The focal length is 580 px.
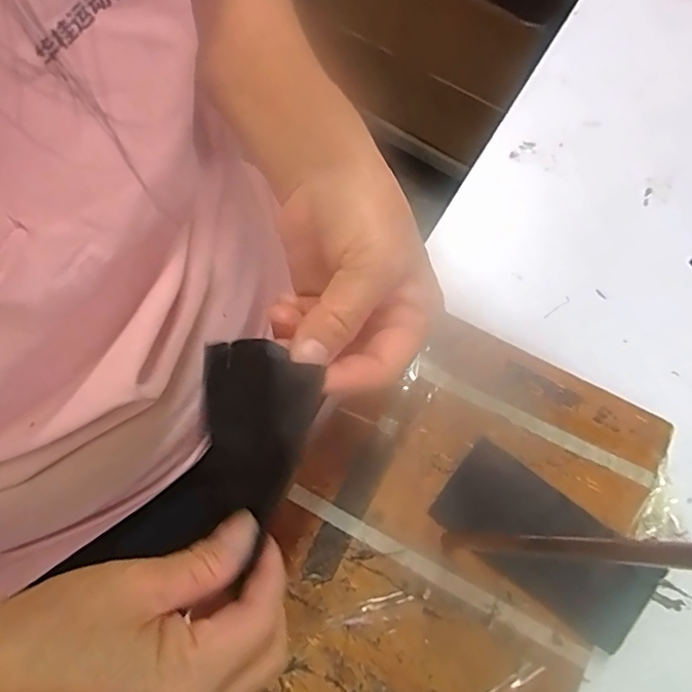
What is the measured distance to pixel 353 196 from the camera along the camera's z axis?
230 millimetres

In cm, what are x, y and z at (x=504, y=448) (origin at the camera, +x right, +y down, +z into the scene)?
(9.0, 5.8, 32.9)

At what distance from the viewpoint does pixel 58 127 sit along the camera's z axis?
21.1 centimetres

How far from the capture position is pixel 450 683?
293mm

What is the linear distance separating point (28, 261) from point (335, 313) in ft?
0.372

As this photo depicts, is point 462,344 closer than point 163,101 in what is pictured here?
No

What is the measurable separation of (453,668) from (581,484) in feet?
0.395

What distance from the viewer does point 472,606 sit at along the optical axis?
0.303 metres

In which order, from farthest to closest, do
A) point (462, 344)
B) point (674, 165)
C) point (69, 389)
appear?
point (674, 165) > point (462, 344) > point (69, 389)

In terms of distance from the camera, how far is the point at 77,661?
0.190 m

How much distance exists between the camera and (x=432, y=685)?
0.293m

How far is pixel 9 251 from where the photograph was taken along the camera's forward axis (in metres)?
0.206

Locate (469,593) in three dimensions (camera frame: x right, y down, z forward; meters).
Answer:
(0.065, 0.131, 0.305)

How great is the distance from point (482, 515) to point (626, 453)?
91 millimetres

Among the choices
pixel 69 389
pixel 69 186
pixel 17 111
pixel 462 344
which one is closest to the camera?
pixel 17 111

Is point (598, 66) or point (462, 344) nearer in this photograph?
point (462, 344)

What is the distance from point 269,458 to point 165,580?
5.9 cm

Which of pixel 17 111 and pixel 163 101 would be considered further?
pixel 163 101

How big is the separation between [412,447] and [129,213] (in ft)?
0.632

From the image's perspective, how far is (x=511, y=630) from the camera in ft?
0.985

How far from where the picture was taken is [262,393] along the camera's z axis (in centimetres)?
22.6

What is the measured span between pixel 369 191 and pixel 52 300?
13.0cm

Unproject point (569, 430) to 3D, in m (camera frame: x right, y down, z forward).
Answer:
(0.128, 0.049, 0.332)
